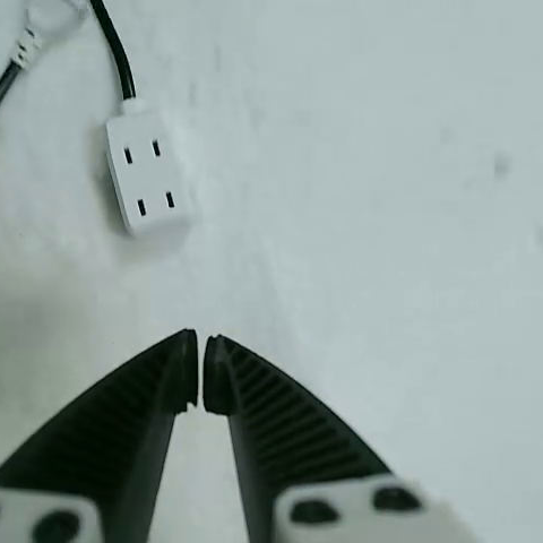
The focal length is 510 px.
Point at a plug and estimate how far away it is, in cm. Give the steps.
Position in the image: (146, 170)
Endpoints: (128, 99), (160, 228)
Apparent size = sqrt((160 - 128)^2 + (228 - 99)^2) = 133 px
Physical size ≈ 5.4 cm
Depth = focal length * physical size / apparent size = 510 * 5.4 / 133 = 20.7 cm
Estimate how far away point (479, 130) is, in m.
0.228
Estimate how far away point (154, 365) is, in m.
0.116
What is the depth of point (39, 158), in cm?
22.5
